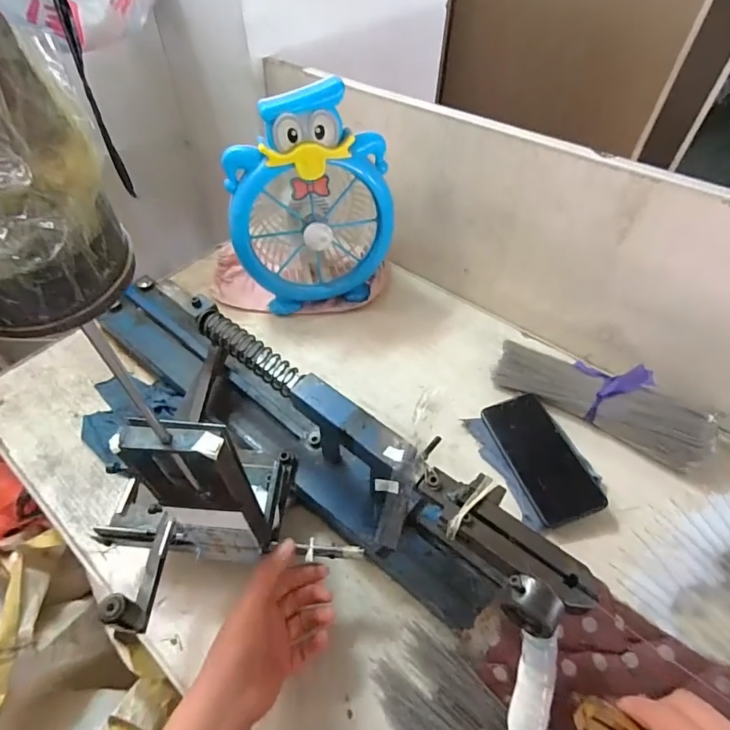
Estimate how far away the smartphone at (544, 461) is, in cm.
53.5
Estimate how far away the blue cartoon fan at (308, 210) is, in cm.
64.3
